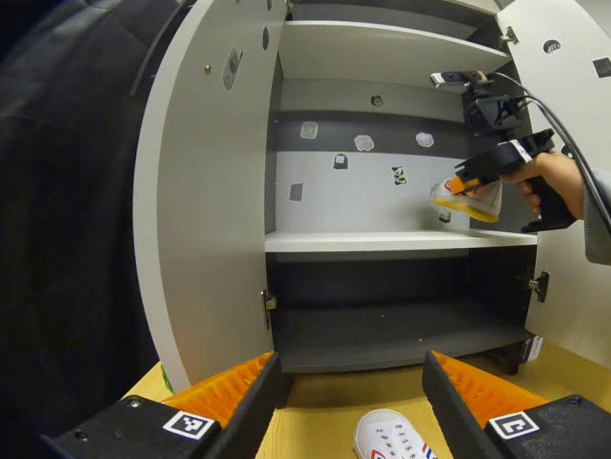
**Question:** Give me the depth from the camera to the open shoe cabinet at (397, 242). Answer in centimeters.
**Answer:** 35.9 cm

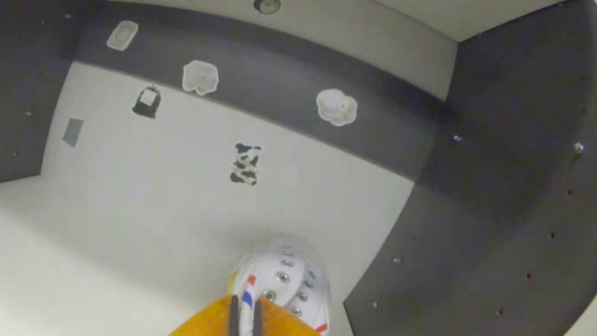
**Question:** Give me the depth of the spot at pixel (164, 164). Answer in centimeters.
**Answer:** 31.2 cm

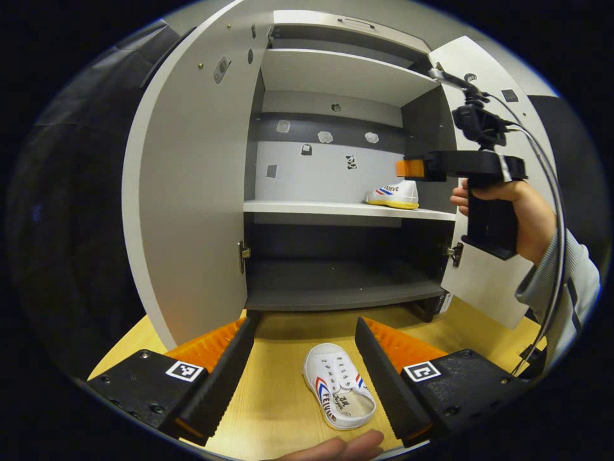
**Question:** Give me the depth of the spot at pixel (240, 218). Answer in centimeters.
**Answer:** 31.2 cm

